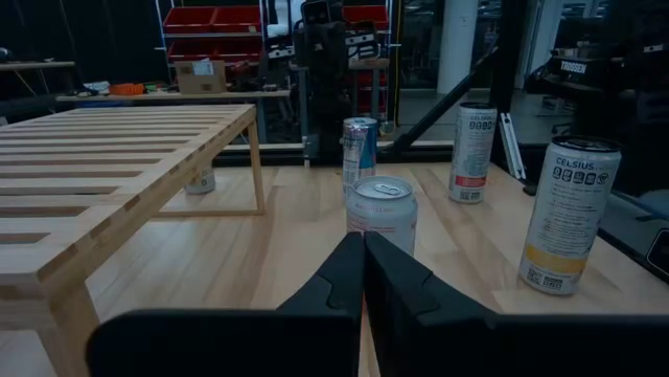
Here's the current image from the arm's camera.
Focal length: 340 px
Q: Sweeping a vertical line from the image's left edge toward its right, would it reach the tall can seen at (581, 161) before the blue can seen at (361, 127)?
A: No
Q: Camera's view: is leftward or rightward the way to push the blue can seen at (361, 127) so it ends up touching the tall can seen at (581, 161)?
A: Rightward
Q: With fake shallow focus locked on the nearest part of the scene, which of the white can seen at (382, 205) or the blue can seen at (361, 127) would look softer?
A: The blue can
Q: A gripper starting at the camera moves straight at a fixed speed. Which of the white can seen at (382, 205) or the blue can seen at (361, 127) takes less time to reach?
A: The white can
